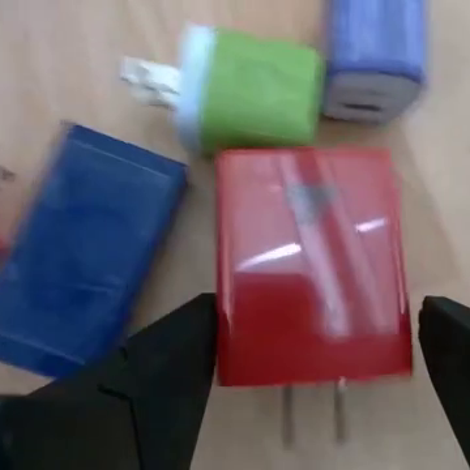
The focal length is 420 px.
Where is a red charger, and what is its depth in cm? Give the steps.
Pixel: (312, 261)
Endpoints: (311, 147), (315, 381)
Size in the image = √((315 − 311)² + (381 − 147)²) = 234 px
True size ≈ 5.2 cm
Distance from the camera = focal length × true size ÷ size in the image = 420 × 5.2 ÷ 234 = 9.3 cm
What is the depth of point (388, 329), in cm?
9.1
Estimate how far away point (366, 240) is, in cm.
9.5
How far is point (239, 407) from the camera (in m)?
0.113
